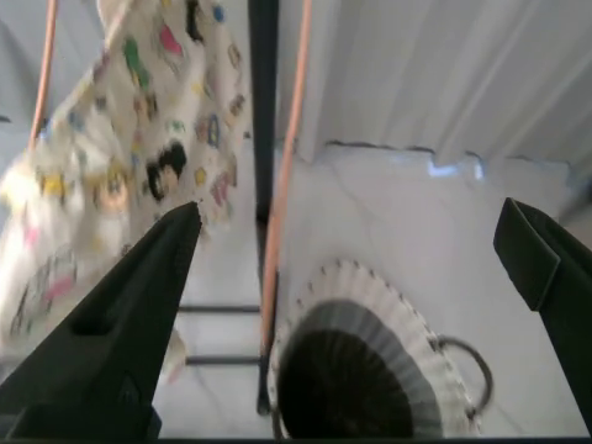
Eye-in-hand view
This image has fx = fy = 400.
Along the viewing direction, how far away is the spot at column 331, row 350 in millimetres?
About 1054 mm from the camera.
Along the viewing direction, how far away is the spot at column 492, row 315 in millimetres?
About 1212 mm from the camera.
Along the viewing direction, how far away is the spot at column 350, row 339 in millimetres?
About 1015 mm from the camera.
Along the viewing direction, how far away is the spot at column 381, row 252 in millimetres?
About 1279 mm from the camera.
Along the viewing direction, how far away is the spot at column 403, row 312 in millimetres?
About 773 mm from the camera.
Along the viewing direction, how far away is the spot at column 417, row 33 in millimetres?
About 1016 mm from the camera.
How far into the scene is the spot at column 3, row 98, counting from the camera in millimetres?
Somewhere near 1252 mm.
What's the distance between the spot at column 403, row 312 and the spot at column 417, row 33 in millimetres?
They're about 713 mm apart.
